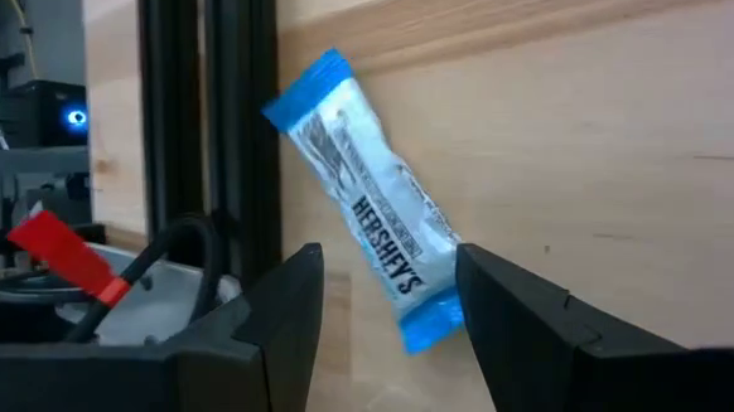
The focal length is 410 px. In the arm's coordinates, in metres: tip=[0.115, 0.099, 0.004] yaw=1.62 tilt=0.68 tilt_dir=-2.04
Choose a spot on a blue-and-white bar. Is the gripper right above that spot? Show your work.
Blue-and-white bar: at (366, 221)
Going straight down, the gripper lands at: (418, 251)
Offset right in the picture ≈ -0.020 m
Offset up in the picture ≈ 0.008 m
Picture right, in the arm's axes = (cos(yaw), sin(yaw)) = (cos(1.62), sin(1.62)) = (-0.049, 0.999)
Picture up, in the arm's axes = (-sin(yaw), cos(yaw)) = (-0.999, -0.049)
Move = offset right × picture right + offset up × picture up = -0.020 × (-0.049, 0.999) + 0.008 × (-0.999, -0.049) = (-0.007, -0.020) m
Target = tip + move = (0.115, 0.099) + (-0.007, -0.020) = (0.108, 0.079) m
Distance to move = √((-0.007)² + (-0.020)²) = 0.021 m
Lined up (within 0.02 m)? 0.021 ≥ 0.02, so no
